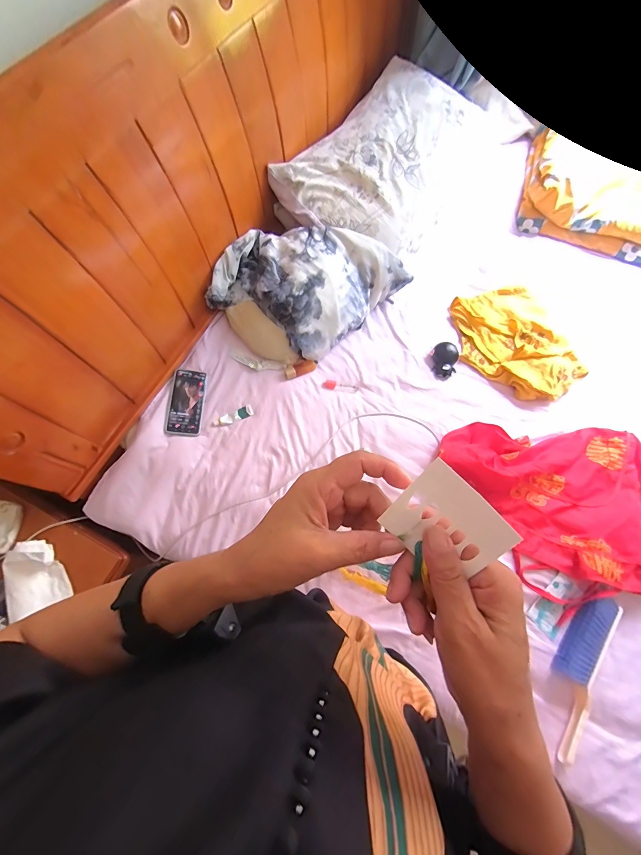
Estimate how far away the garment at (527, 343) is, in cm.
91.6
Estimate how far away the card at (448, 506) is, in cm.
22.1
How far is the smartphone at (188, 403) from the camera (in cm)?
83.1
